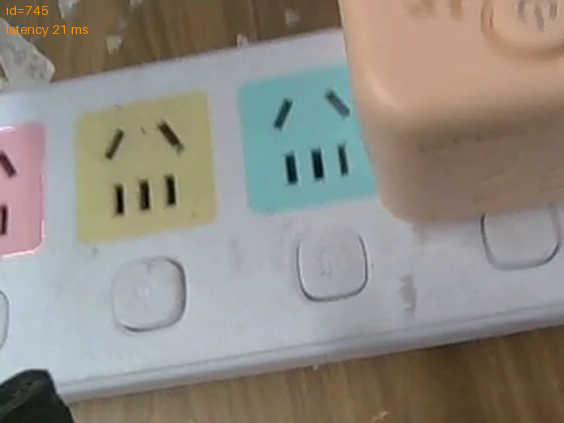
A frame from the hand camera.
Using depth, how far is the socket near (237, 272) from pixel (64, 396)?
about 0.05 meters
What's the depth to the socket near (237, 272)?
about 0.16 meters
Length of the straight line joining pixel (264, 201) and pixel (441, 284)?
about 0.04 meters
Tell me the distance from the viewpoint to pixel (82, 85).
about 0.18 meters
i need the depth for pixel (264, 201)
about 0.17 meters
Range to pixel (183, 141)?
about 0.17 meters
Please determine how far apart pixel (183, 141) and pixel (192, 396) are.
about 0.07 meters
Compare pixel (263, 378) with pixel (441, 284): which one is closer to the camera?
pixel (441, 284)
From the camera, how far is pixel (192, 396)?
about 0.19 meters
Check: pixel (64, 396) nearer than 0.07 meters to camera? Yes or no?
no
